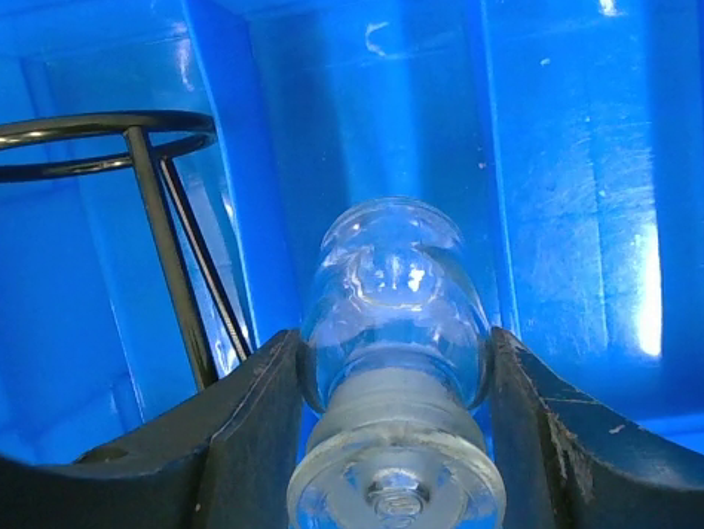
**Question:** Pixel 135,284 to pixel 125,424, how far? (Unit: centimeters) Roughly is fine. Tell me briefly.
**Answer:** ~6cm

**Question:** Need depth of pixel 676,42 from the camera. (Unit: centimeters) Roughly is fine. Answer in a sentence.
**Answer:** I'd estimate 20cm.

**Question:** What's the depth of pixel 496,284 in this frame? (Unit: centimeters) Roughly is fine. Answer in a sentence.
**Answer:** Its depth is about 22cm.

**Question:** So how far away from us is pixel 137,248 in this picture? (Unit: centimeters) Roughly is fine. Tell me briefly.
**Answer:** Approximately 24cm.

